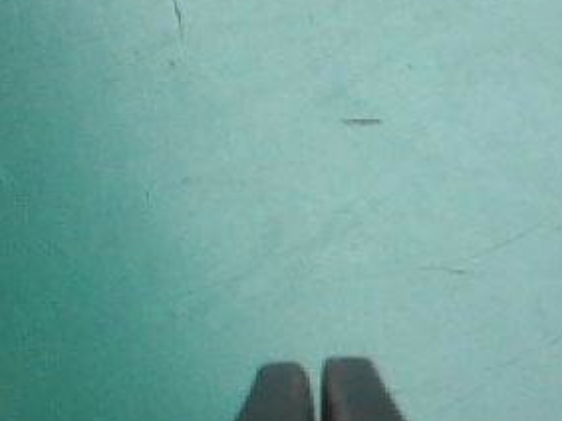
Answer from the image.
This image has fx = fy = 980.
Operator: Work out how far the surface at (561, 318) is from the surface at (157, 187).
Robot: 9.5 cm
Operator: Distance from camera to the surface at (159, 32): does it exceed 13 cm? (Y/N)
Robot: Y
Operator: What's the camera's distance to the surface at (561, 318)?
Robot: 21.8 cm
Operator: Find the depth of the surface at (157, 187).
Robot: 22.3 cm
